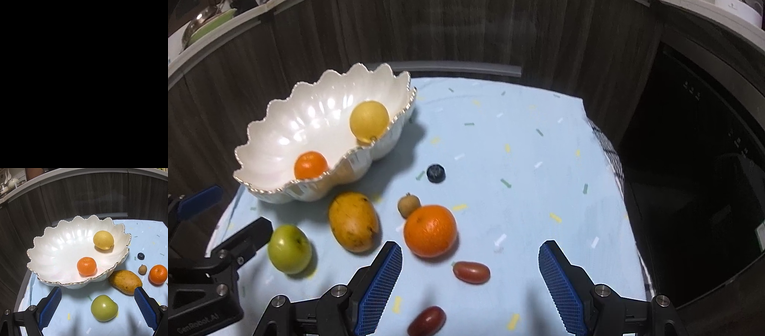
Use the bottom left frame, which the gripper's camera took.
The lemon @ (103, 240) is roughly 2.3 in across.
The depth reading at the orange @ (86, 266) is 8.4 in.
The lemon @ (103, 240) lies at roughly 10.4 in from the camera.
